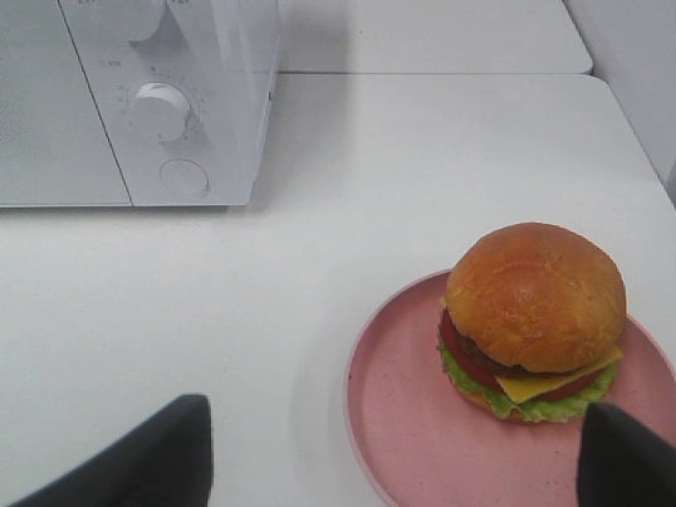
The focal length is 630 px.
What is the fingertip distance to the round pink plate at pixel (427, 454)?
25.7 centimetres
